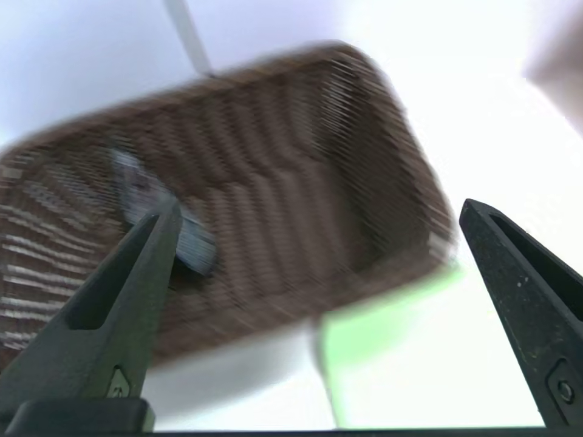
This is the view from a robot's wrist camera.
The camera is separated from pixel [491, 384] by 0.26 m.
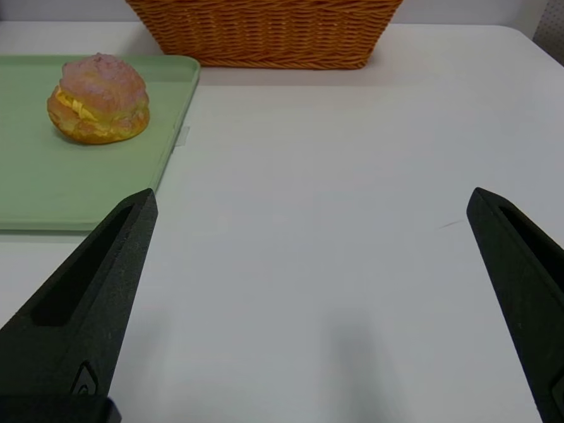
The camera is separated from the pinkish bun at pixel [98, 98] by 0.31 m.
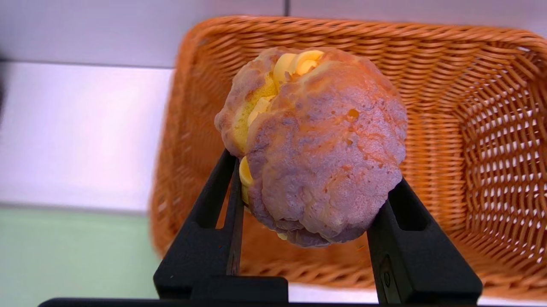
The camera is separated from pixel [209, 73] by 0.25 m.
